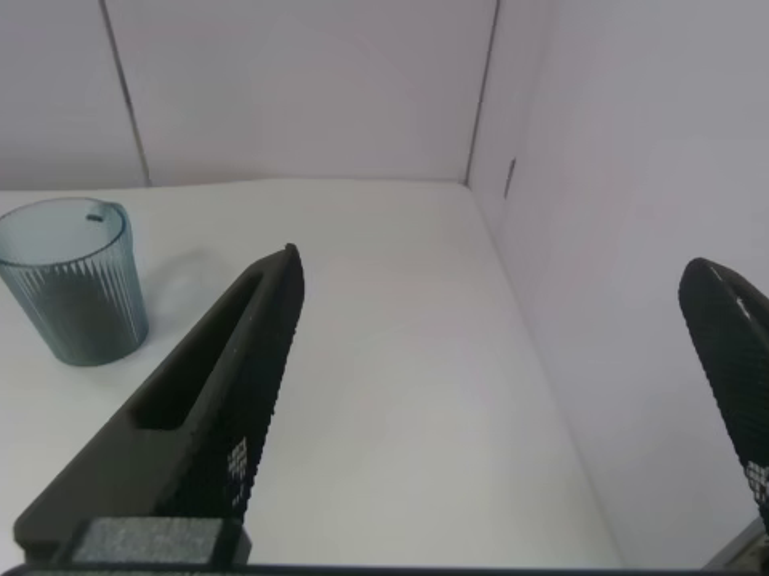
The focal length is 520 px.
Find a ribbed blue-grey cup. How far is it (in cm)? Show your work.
Location: (60, 240)
Endpoints: (50, 201), (79, 365)
Span in the image = √((79 − 50)² + (365 − 201)²) = 167 px
Physical span ≈ 12.8 cm
Distance from the camera = focal length × physical span / span in the image = 520 × 12.8 / 167 = 39.9 cm
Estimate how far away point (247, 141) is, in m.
0.628
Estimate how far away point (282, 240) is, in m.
0.562
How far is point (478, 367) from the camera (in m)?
0.468
